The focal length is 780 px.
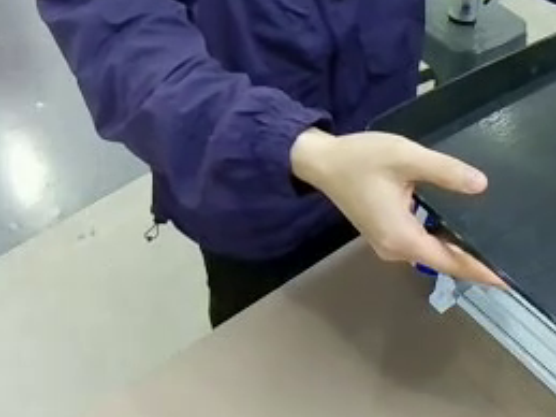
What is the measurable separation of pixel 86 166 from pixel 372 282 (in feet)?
4.97

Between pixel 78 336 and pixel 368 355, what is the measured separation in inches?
46.88

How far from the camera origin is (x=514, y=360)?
2.167 feet

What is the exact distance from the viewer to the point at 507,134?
2.086 feet

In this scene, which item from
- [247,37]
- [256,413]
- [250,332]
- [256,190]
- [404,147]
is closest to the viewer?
[404,147]

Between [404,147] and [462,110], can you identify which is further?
[462,110]

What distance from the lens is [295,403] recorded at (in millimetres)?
640

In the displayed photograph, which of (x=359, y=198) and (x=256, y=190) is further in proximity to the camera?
(x=256, y=190)

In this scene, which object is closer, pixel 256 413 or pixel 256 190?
pixel 256 190

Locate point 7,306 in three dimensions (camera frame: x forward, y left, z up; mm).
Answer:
(1787, 651, -219)

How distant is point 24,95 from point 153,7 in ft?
5.94

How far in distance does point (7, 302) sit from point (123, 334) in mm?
317

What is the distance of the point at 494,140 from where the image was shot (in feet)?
2.07

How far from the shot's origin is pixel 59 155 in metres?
2.13

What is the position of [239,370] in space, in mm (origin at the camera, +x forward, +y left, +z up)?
(663, 34, -139)

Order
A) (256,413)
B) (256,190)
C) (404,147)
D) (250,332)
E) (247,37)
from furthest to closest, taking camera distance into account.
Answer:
(247,37)
(250,332)
(256,413)
(256,190)
(404,147)

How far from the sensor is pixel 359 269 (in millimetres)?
733

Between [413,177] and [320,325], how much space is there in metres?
0.22

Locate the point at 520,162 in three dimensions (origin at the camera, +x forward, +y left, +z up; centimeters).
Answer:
(61.2, -19.5, 4.1)

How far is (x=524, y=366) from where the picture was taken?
65.5 centimetres

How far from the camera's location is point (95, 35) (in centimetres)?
65.1

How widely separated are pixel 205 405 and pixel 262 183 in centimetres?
20.0

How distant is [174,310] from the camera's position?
1763 millimetres
